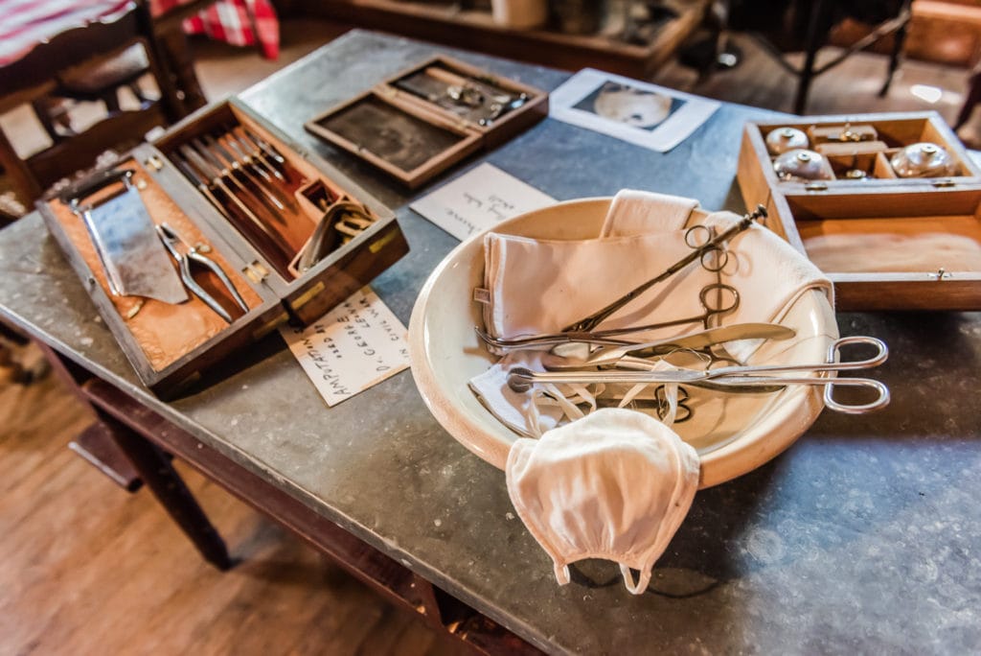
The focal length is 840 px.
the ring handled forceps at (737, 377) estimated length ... 28.0 centimeters
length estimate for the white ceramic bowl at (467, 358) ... 32.1 centimeters
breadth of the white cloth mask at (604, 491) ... 12.6 centimeters
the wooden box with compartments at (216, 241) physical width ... 35.0 centimeters
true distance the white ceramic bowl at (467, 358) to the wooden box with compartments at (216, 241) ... 35.1 centimeters
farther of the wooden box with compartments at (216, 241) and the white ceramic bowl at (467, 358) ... the wooden box with compartments
